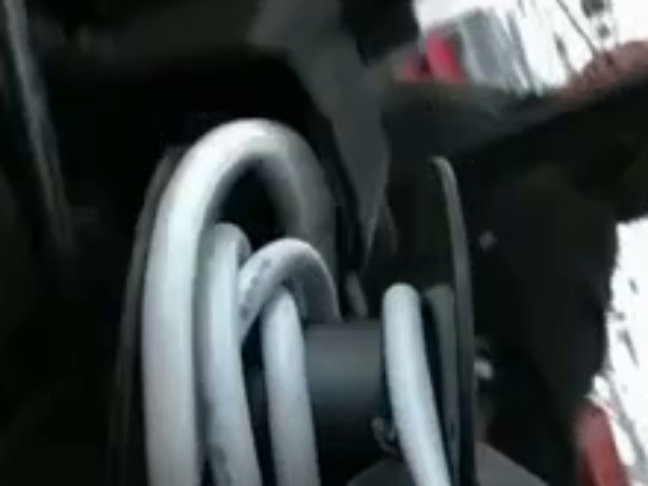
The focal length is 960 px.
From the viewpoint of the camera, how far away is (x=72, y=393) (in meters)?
0.155

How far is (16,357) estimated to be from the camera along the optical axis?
14.7 centimetres

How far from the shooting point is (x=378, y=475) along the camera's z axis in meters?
0.092

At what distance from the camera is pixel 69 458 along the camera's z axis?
0.157m

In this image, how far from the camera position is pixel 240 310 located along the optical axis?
11.3cm

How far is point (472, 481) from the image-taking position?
9.0 cm

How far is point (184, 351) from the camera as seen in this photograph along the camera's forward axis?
0.106m

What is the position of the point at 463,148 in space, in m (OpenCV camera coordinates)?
(0.108, -0.072, 0.744)

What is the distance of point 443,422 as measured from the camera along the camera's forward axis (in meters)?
0.102

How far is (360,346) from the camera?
4.52 inches

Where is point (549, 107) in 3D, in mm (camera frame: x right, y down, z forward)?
(173, -103, 741)
